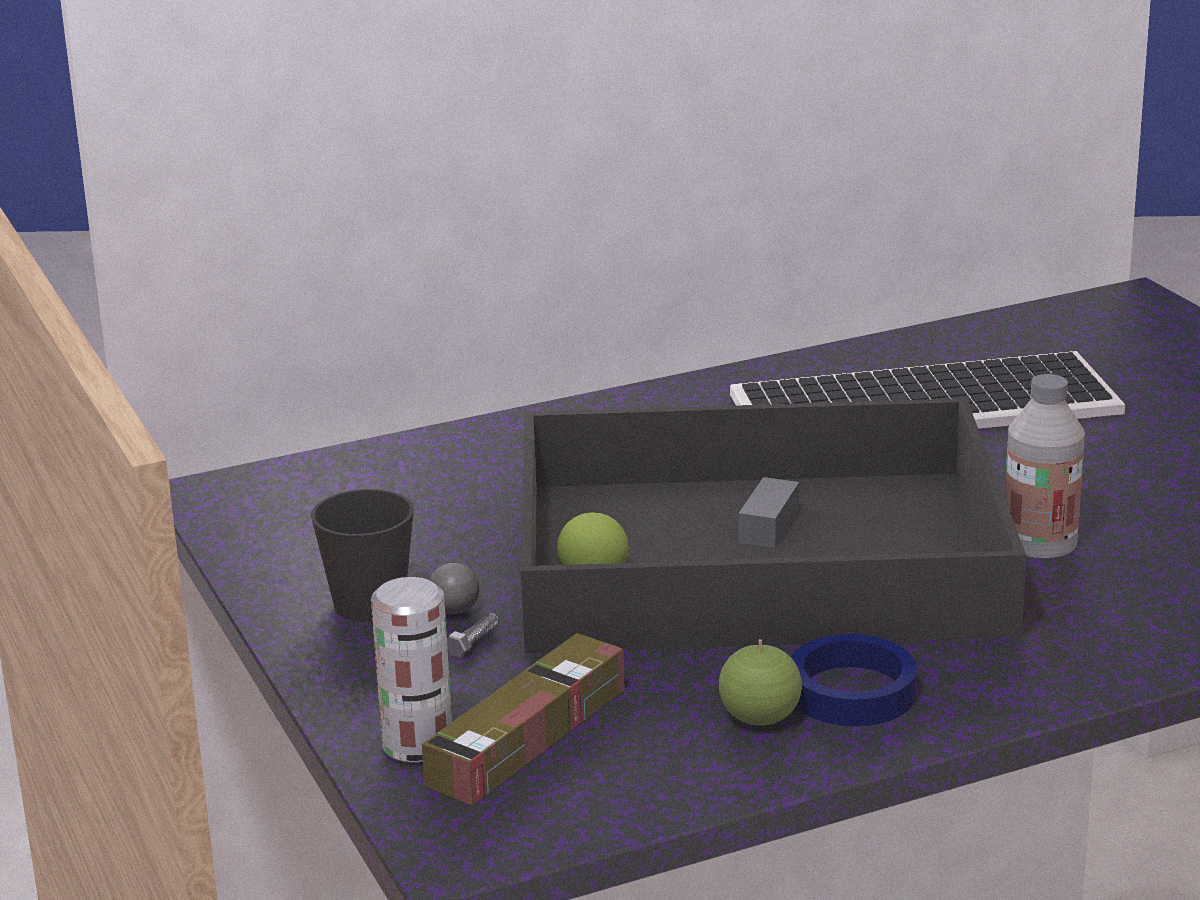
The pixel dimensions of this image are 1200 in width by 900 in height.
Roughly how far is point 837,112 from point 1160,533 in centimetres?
59.3

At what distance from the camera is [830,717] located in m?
1.808

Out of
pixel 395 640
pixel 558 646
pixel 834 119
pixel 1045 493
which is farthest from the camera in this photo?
pixel 834 119

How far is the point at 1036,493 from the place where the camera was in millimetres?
2013

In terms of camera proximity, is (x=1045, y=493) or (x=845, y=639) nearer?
(x=845, y=639)

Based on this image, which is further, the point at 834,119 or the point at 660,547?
the point at 834,119

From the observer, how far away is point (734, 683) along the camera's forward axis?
70.28 inches

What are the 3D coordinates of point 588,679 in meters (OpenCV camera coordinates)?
(-0.009, 0.174, 1.813)

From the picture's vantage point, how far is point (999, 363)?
236.7 centimetres

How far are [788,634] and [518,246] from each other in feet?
1.923

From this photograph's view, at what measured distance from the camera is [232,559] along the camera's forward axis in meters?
2.074

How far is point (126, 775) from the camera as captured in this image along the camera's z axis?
165.2 cm

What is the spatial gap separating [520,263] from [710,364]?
255mm

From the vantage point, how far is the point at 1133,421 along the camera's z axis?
2278 mm

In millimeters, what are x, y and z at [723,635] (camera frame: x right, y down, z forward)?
(99, 149, 1913)

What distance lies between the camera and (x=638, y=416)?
84.62 inches

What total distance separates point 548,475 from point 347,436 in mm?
257
